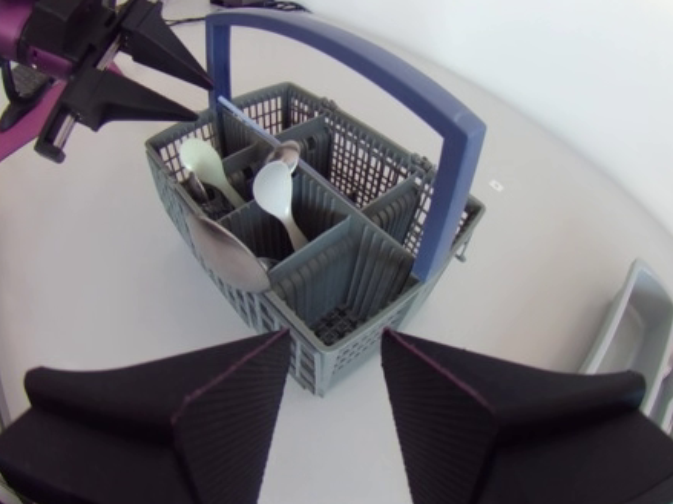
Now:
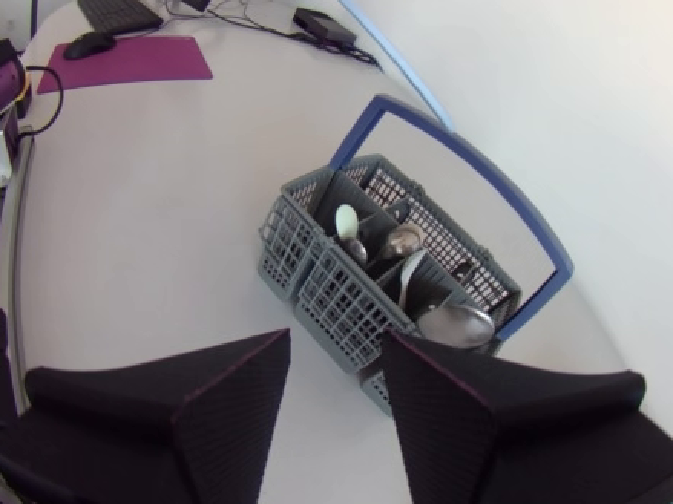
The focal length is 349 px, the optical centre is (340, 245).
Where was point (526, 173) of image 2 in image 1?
[486, 54]
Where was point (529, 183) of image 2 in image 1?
[493, 62]
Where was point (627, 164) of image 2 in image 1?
[588, 5]
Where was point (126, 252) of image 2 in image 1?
[65, 278]
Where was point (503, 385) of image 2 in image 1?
on the gripper
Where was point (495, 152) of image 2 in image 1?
[447, 44]
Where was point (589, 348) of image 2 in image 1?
[619, 222]
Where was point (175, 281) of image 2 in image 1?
[107, 289]
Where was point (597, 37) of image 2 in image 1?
out of view
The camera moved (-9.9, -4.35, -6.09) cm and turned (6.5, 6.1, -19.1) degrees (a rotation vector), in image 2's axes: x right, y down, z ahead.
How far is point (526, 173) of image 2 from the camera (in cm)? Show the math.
Same point in image 1: (486, 54)
Lens distortion: too large to triangulate
Estimated depth ≈ 70.5 cm
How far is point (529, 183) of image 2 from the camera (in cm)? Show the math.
Same point in image 1: (493, 62)
Lens distortion: too large to triangulate
Estimated depth ≈ 70.3 cm
